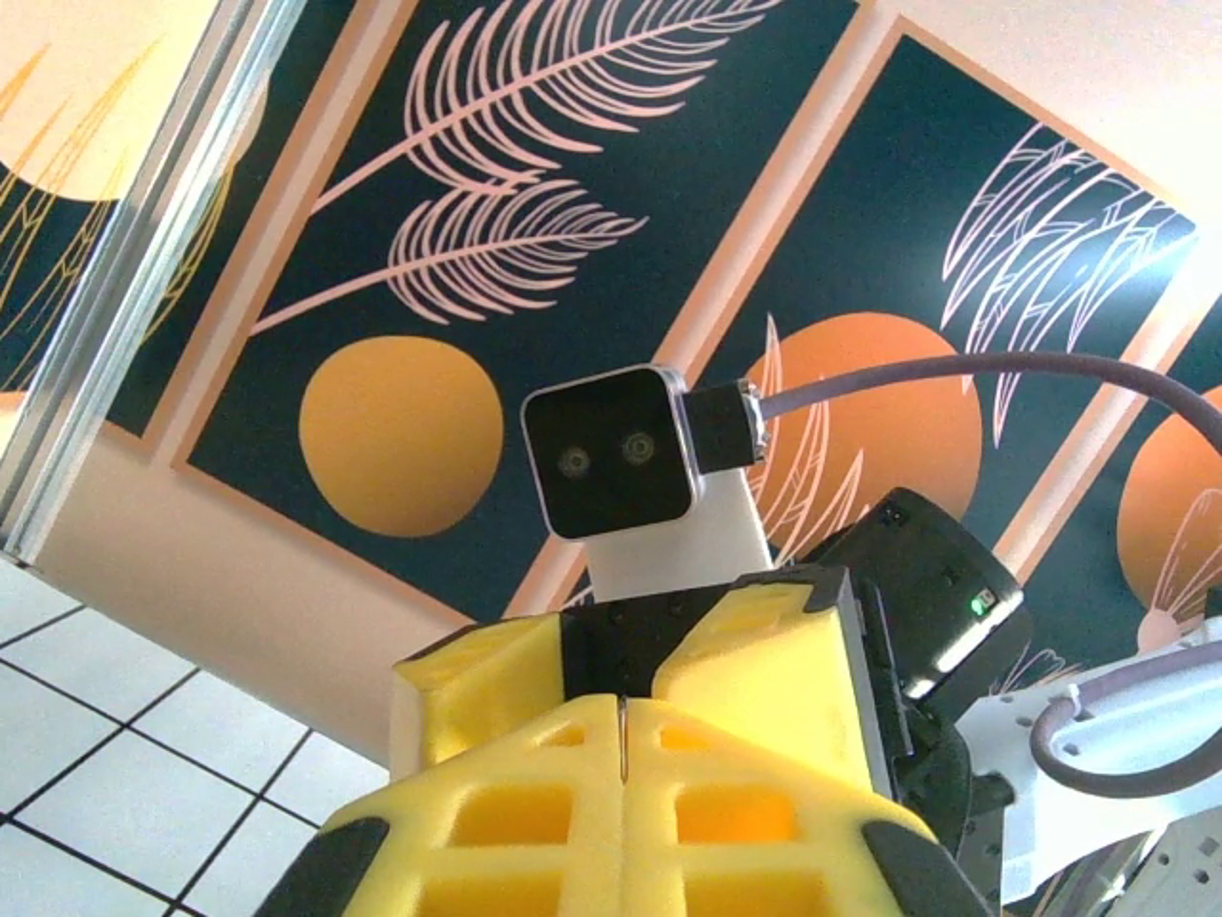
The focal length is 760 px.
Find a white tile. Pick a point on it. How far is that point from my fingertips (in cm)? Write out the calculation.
Where the fingertips would meet: at (618, 738), depth ≈ 9.4 cm
White tile: at (142, 810), depth ≈ 44.9 cm
Forward = object depth - fingertip depth = 44.9 - 9.4 = 35.5 cm
Right of the fingertips ≈ -28.1 cm
Down from the fingertips ≈ 17.5 cm
Distance = sqrt(forward^2 + right^2 + down^2) = sqrt(35.5^2 + (-28.1)^2 + 17.5^2) = 48.5 cm
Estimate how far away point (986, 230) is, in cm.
62.9
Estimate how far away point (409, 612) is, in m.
0.68
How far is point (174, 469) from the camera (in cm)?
65.8
